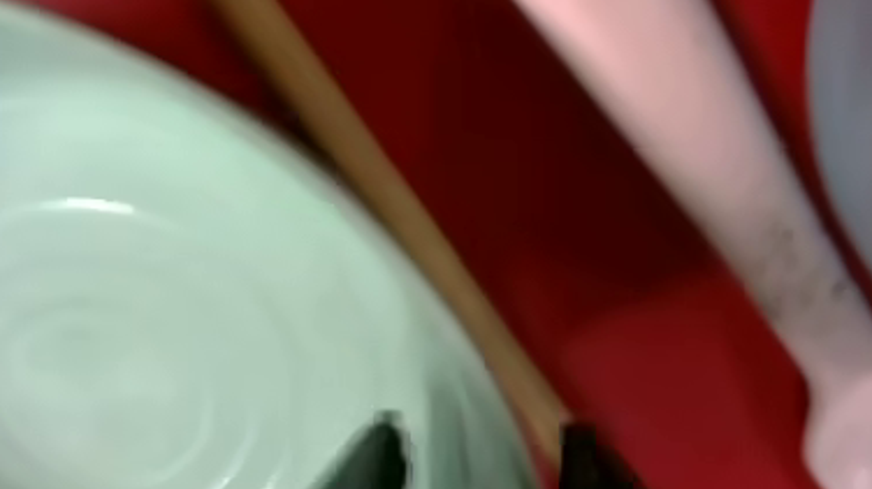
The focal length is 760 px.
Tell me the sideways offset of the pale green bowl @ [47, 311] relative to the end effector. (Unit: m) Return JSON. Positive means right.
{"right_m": -0.059}
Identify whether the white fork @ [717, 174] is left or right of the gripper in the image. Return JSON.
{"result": "right"}
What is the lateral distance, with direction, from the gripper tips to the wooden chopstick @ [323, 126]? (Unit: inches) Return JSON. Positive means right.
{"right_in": -0.8}
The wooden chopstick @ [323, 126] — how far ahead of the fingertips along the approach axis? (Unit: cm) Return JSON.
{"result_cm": 2.3}
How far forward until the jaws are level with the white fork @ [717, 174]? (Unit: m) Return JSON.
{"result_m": 0.025}
